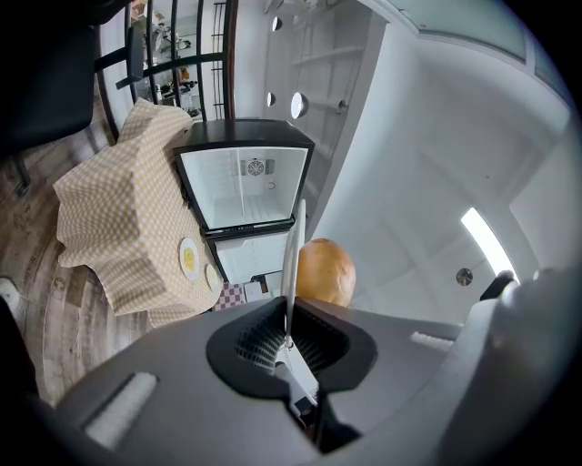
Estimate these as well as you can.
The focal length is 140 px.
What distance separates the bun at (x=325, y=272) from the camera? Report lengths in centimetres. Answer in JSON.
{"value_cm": 12.1}

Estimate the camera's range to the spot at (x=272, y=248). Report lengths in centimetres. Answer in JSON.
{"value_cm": 75.9}

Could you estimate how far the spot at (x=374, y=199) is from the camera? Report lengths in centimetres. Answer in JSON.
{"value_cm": 227.2}

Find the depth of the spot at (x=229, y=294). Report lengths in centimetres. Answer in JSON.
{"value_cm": 158.7}

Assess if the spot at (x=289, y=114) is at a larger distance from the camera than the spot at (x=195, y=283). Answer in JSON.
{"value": true}

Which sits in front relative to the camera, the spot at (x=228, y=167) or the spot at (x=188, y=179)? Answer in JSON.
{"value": "spot at (x=188, y=179)"}

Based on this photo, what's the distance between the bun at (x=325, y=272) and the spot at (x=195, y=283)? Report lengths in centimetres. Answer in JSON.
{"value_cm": 50.4}

